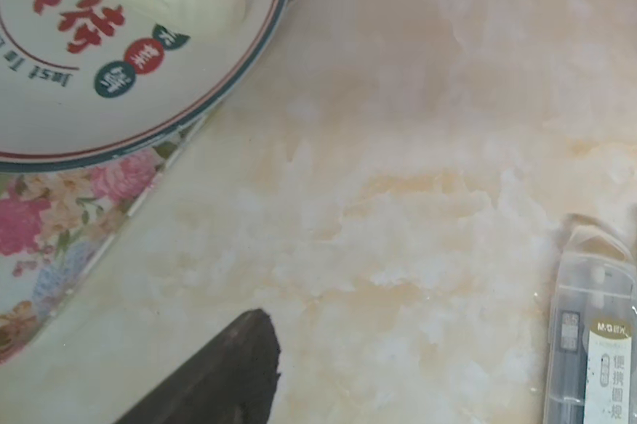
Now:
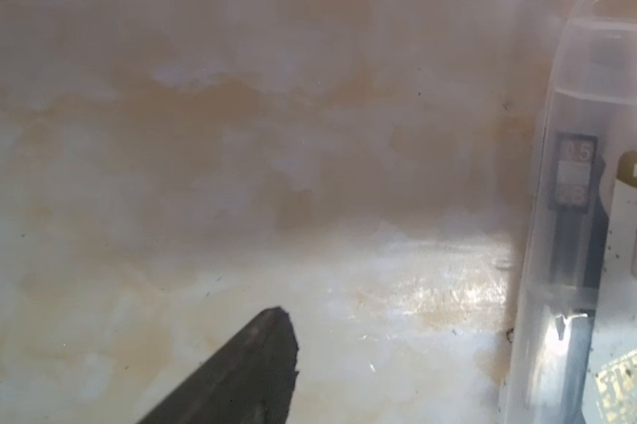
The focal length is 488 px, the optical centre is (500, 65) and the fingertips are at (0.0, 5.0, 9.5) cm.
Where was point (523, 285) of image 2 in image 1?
[546, 400]
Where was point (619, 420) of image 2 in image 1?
out of view
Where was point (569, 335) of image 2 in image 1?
[571, 423]
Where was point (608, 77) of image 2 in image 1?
[583, 280]
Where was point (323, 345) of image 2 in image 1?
out of view
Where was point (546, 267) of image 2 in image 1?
[558, 385]
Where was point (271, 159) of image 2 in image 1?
[420, 325]
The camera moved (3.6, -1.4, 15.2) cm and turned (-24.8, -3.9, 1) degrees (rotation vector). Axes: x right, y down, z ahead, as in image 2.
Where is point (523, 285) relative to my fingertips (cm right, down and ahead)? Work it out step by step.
In image 1: (546, 400)
Lens distortion: small, but non-square pixels can throw off triangulation
Depth ≈ 12.2 cm
Right of the camera ≈ 0.6 cm
Down from the camera ≈ 5.2 cm
From the fingertips = (right, down, depth) - fingertips = (0.6, 5.2, 12.2) - (0.0, 5.0, 9.5) = (0.6, 0.2, 2.7) cm
Between the fingers? no
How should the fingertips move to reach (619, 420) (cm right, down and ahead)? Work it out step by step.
In image 1: out of view, so can't triangulate
Depth ≈ 11.8 cm
Right of the camera ≈ 2.9 cm
Down from the camera ≈ 8.0 cm
From the fingertips = (right, down, depth) - fingertips = (2.9, 8.0, 11.8) - (0.0, 5.0, 9.5) = (2.9, 3.0, 2.3) cm
Between the fingers? no
